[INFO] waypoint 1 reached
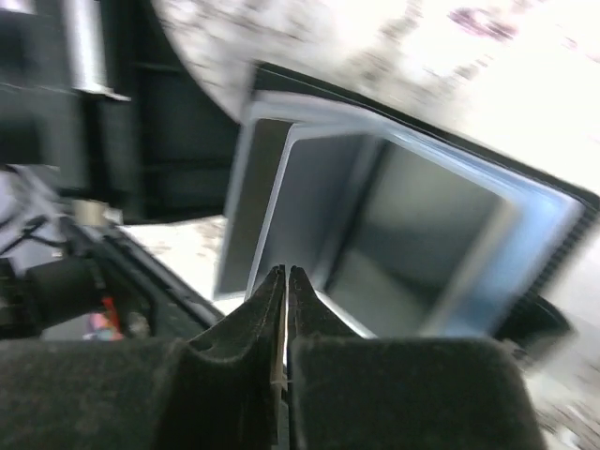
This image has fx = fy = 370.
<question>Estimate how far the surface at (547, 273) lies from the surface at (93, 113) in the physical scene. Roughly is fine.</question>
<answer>roughly 17cm</answer>
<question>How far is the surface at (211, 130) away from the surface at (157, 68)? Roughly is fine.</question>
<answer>3cm or so.</answer>
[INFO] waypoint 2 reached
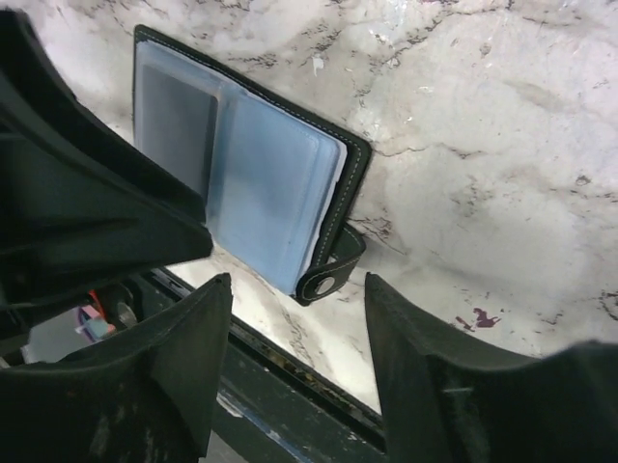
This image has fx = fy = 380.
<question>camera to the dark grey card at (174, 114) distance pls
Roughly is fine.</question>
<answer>I'd estimate 21cm.</answer>
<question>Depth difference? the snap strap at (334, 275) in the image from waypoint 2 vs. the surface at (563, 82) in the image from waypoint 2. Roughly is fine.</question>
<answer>The snap strap at (334, 275) in the image from waypoint 2 sits 5cm further back.</answer>
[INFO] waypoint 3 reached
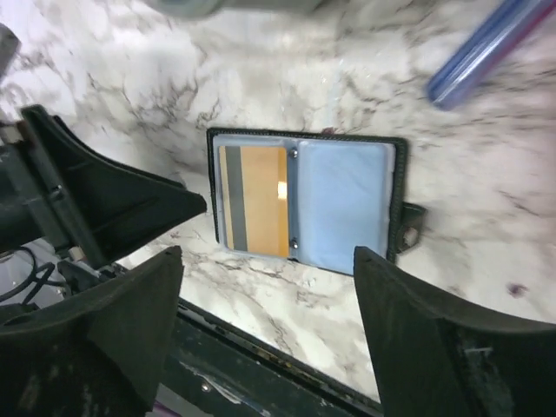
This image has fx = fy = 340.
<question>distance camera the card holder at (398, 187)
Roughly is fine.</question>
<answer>About 22cm.</answer>
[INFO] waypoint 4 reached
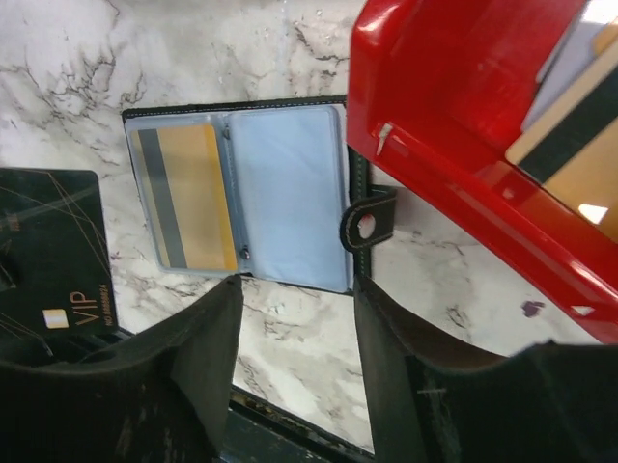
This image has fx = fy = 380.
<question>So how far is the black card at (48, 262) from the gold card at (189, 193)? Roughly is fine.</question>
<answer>About 8cm.</answer>
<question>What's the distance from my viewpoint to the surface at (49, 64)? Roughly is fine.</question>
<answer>26cm from the camera.</answer>
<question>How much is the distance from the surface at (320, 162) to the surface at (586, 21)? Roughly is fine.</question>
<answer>Straight line: 11cm.</answer>
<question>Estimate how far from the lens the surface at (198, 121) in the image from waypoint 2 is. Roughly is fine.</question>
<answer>I'd estimate 20cm.</answer>
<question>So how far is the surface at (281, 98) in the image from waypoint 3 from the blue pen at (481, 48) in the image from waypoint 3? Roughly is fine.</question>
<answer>Best guess: 13cm.</answer>
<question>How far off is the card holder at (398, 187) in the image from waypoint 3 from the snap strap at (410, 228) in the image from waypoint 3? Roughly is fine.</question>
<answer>Around 3cm, point to point.</answer>
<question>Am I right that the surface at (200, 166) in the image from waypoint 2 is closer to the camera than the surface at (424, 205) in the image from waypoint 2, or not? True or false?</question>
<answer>false</answer>
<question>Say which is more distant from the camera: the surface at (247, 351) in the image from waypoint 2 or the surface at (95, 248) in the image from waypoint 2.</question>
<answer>The surface at (247, 351) in the image from waypoint 2 is the farther one.</answer>
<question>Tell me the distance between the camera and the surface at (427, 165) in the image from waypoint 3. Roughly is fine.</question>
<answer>Maybe 21cm.</answer>
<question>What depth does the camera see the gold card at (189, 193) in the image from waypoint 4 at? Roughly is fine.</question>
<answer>21cm or so.</answer>
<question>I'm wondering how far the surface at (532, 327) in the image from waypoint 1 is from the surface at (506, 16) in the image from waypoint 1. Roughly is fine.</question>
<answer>I get 12cm.</answer>
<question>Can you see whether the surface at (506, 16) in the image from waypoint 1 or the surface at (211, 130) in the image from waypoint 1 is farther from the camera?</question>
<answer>The surface at (211, 130) in the image from waypoint 1 is farther.</answer>
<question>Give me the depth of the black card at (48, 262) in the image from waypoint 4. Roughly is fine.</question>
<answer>Somewhere near 16cm.</answer>
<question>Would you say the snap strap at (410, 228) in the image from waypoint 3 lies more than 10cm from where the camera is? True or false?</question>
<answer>true</answer>
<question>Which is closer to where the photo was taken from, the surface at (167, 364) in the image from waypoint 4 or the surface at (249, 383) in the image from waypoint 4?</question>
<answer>The surface at (167, 364) in the image from waypoint 4 is nearer.</answer>
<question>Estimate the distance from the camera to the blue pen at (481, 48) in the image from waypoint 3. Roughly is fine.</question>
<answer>The camera is 16cm from the blue pen at (481, 48) in the image from waypoint 3.</answer>
